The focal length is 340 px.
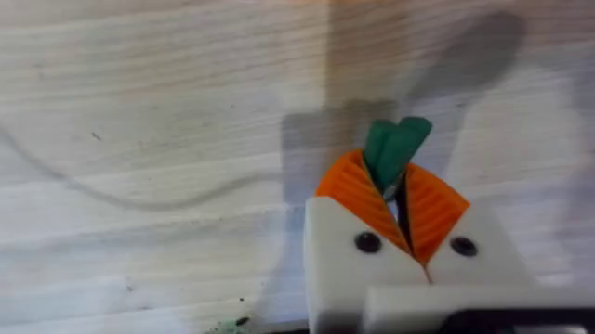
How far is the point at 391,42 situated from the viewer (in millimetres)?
174

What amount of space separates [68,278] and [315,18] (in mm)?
243

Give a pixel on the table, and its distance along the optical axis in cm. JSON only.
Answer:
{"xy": [139, 111], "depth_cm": 18.5}

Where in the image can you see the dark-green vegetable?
(394, 148)

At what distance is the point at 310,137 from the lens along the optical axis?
198 mm

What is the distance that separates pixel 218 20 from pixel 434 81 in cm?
11.8

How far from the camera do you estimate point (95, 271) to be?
241mm

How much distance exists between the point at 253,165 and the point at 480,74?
137 mm

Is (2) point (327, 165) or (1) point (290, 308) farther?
(1) point (290, 308)

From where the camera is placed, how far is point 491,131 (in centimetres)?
20.2

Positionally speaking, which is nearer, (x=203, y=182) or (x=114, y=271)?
(x=203, y=182)

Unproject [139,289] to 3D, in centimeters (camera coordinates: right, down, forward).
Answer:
(-11.5, 8.9, 25.2)

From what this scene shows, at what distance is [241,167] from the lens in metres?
0.206

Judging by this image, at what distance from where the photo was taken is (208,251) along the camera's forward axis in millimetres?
237

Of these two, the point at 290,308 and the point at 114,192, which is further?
the point at 290,308

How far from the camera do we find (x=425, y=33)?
173 mm

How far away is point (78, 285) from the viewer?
0.808 ft

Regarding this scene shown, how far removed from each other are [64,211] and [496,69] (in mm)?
270

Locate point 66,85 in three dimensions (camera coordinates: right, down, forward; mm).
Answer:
(-119, -44, 176)
